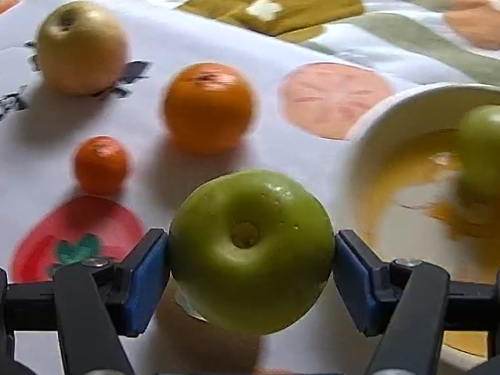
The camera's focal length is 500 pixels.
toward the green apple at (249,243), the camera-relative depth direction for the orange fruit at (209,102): closer
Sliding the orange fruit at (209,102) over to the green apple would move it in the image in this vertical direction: down.
